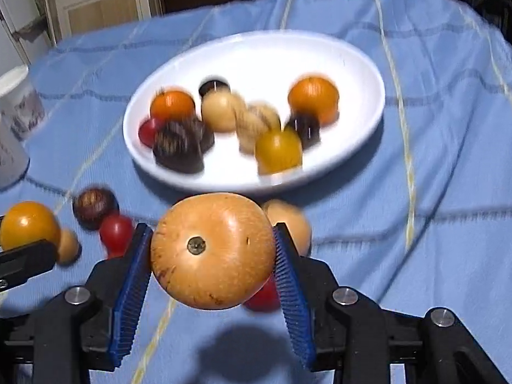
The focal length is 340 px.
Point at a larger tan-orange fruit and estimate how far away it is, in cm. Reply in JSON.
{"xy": [213, 250], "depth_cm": 9.6}
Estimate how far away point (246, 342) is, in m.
0.184
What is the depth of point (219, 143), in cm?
32.2
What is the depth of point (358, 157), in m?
0.274
